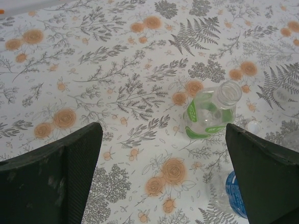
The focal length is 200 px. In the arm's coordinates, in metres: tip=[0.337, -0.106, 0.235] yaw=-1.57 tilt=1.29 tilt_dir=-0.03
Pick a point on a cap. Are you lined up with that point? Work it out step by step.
Cap: pixel (252, 127)
Going straight down, the gripper lands at: (149, 164)
Error right in the image ≈ 0.206 m
Error up in the image ≈ 0.076 m
Image right, in the arm's axes = (cos(yaw), sin(yaw)) = (cos(-1.57), sin(-1.57)) = (0.001, -1.000)
Image up, in the arm's axes = (-sin(yaw), cos(yaw)) = (1.000, 0.001)
Move = error right × image right + error up × image up = 0.206 × (0.001, -1.000) + 0.076 × (1.000, 0.001) = (0.076, -0.206) m
New position = tip + move = (0.337, -0.106) + (0.076, -0.206) = (0.413, -0.312) m
Length of the move = √(0.076² + (-0.206)²) = 0.220 m
Lined up (within 0.02 m)? 0.220 ≥ 0.02, so no
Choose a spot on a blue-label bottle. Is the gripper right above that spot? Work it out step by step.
Blue-label bottle: pixel (234, 196)
Going straight down, the gripper lands at: (149, 164)
Error right in the image ≈ 0.110 m
Error up in the image ≈ -0.050 m
Image right, in the arm's axes = (cos(yaw), sin(yaw)) = (cos(-1.57), sin(-1.57)) = (0.001, -1.000)
Image up, in the arm's axes = (-sin(yaw), cos(yaw)) = (1.000, 0.001)
Move = error right × image right + error up × image up = 0.110 × (0.001, -1.000) + (-0.050) × (1.000, 0.001) = (-0.050, -0.110) m
New position = tip + move = (0.337, -0.106) + (-0.050, -0.110) = (0.287, -0.216) m
Length of the move = √((-0.050)² + (-0.110)²) = 0.121 m
Lined up (within 0.02 m)? 0.121 ≥ 0.02, so no
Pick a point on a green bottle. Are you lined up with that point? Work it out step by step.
Green bottle: pixel (211, 114)
Going straight down, the gripper lands at: (149, 164)
Error right in the image ≈ 0.079 m
Error up in the image ≈ 0.054 m
Image right, in the arm's axes = (cos(yaw), sin(yaw)) = (cos(-1.57), sin(-1.57)) = (0.001, -1.000)
Image up, in the arm's axes = (-sin(yaw), cos(yaw)) = (1.000, 0.001)
Move = error right × image right + error up × image up = 0.079 × (0.001, -1.000) + 0.054 × (1.000, 0.001) = (0.054, -0.079) m
New position = tip + move = (0.337, -0.106) + (0.054, -0.079) = (0.391, -0.185) m
Length of the move = √(0.054² + (-0.079)²) = 0.096 m
Lined up (within 0.02 m)? 0.096 ≥ 0.02, so no
